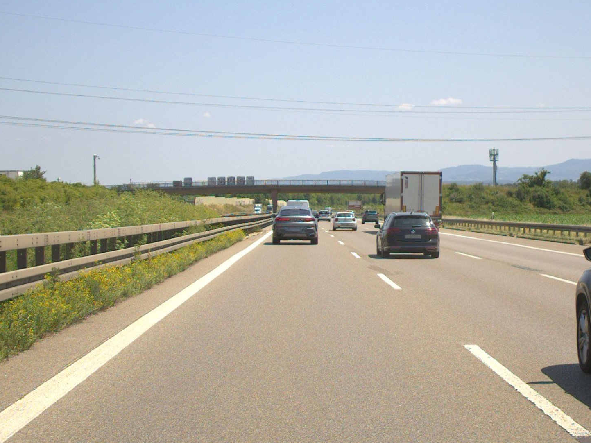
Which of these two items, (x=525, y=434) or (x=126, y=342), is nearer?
(x=525, y=434)

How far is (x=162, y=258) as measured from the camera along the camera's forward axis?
2906 centimetres

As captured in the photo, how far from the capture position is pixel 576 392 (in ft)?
38.3

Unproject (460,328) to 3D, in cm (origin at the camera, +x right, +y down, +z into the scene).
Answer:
(207, 134, 1758)

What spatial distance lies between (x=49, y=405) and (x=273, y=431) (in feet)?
6.71

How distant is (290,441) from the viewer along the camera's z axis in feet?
30.0

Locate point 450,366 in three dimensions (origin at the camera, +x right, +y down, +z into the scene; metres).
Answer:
(1.48, 1.38, 13.42)

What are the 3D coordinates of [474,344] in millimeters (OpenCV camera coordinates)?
(1984, 1356, 15513)

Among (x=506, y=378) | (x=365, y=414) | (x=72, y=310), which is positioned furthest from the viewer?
(x=72, y=310)

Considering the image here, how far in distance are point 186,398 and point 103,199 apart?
19956 millimetres

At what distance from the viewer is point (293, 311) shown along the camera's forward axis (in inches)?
803

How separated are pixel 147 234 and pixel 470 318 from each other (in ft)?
46.5

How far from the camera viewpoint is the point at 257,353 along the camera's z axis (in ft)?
47.9

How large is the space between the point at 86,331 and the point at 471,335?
4.63m

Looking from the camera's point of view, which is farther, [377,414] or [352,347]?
[352,347]

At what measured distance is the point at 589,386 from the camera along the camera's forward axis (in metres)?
12.0

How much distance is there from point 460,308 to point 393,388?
31.0 feet

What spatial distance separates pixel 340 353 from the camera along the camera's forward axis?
14571mm

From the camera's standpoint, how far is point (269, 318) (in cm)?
1904

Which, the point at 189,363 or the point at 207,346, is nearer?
the point at 189,363

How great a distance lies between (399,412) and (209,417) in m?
1.43

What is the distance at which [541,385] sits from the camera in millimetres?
12104

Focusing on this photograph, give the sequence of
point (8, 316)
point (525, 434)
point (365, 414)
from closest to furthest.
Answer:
point (525, 434) → point (365, 414) → point (8, 316)
